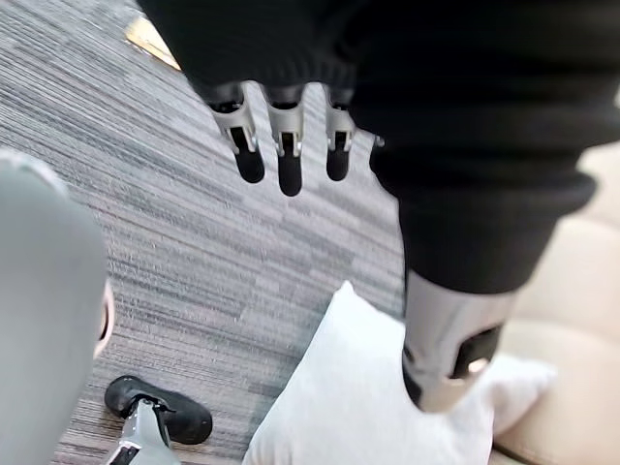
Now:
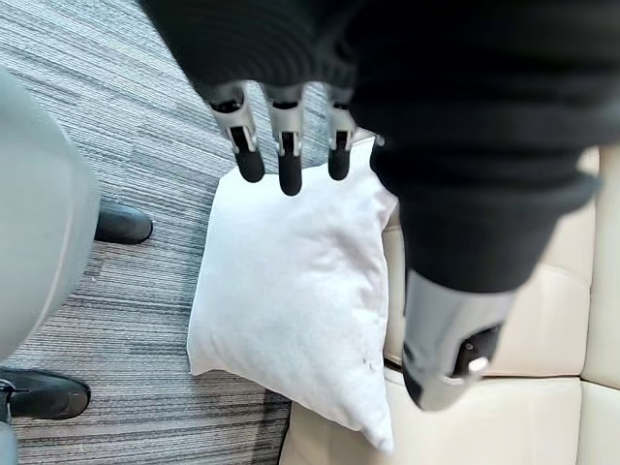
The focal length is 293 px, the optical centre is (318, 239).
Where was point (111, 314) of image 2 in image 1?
[241, 352]
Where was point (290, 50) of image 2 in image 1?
on the gripper
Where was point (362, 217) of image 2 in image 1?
hidden
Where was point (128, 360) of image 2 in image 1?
[245, 398]
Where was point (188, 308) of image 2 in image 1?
[298, 359]
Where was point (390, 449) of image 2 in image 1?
out of view
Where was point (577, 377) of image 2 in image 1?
out of view
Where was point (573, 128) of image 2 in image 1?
on the gripper
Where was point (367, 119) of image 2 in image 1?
on the gripper
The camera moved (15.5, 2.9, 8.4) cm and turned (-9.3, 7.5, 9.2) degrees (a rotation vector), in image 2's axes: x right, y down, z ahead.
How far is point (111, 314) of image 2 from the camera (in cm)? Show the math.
In image 1: (241, 352)
Lens distortion: small
With the camera's turn undone = (241, 352) rotated by (9.3, -7.5, -9.2) degrees = (219, 317)
Disparity in x = 219 - 111 = 108 px
Pixels from centre = 219 - 318 = -99 px
Depth = (focal length * move right - pixels from centre * move ahead) / disparity = (293 * 15.5 - (-99) * 8.4) / 108 = (4541.5 - (-831.6)) / 108 = 5373.1 / 108 = 49.8 cm
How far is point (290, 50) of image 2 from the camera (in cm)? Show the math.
In image 1: it moves with the camera, so can't triangulate
Estimated depth ≈ 6.6 cm
